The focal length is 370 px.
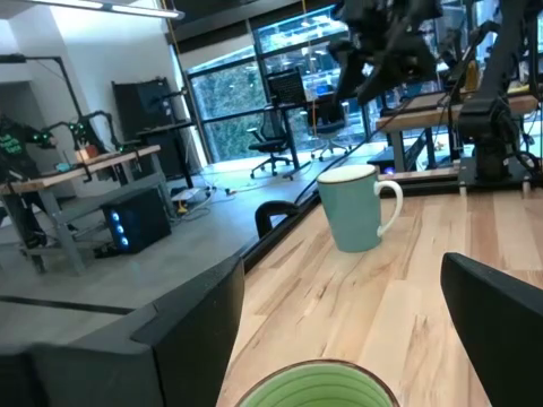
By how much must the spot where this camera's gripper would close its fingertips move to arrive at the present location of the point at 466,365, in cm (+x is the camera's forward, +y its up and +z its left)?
(18.8, -11.9, -14.6)

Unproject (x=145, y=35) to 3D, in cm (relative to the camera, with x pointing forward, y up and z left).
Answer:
(497.7, 220.3, 163.7)

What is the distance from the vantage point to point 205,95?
5325mm

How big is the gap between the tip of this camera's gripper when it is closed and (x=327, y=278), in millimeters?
403

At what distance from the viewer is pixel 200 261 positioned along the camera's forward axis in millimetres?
2874

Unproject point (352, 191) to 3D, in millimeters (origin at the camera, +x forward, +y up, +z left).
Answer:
(514, 17, -116)

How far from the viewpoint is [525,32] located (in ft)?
2.032

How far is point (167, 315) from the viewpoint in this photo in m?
0.071

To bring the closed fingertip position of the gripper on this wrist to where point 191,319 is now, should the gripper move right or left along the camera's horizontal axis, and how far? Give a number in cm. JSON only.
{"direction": "left", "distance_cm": 3.6}

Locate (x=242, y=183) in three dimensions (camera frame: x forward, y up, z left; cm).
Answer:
(505.0, 26.8, 37.6)

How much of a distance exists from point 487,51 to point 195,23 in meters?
5.116

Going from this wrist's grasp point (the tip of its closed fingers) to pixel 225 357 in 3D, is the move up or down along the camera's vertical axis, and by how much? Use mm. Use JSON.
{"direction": "down", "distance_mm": 18}

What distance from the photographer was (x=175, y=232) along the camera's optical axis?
3783 mm

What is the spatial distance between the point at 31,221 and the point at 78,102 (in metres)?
1.599

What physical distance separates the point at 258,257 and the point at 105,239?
342.8 centimetres

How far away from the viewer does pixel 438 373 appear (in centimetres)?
29.6

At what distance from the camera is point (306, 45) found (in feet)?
15.340

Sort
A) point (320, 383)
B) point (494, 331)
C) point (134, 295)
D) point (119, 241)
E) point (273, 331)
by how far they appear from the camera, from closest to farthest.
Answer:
point (494, 331), point (320, 383), point (273, 331), point (134, 295), point (119, 241)

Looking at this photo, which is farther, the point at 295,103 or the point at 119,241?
the point at 295,103

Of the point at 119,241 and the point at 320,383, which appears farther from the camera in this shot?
the point at 119,241

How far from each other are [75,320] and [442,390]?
8.678ft

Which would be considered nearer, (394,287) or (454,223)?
(394,287)

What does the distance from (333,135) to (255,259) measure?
4299 mm

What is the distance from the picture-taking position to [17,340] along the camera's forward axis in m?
2.381

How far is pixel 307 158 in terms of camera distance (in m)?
4.932

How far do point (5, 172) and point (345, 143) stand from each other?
3.527 meters

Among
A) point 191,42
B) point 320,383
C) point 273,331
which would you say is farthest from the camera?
point 191,42
